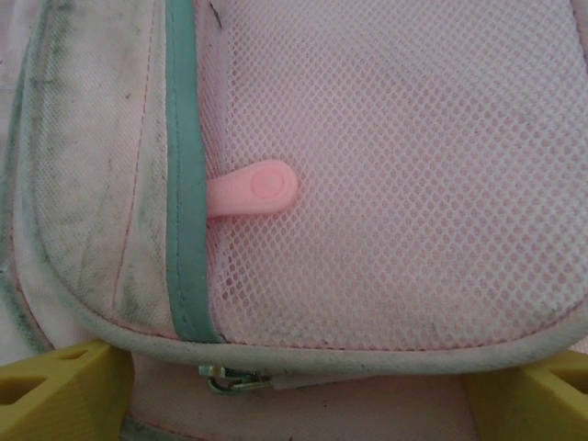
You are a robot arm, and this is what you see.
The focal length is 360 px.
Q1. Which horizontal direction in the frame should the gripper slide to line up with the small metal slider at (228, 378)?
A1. Left.

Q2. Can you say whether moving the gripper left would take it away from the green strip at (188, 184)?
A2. No.

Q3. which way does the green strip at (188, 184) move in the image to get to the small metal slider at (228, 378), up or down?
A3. Down.

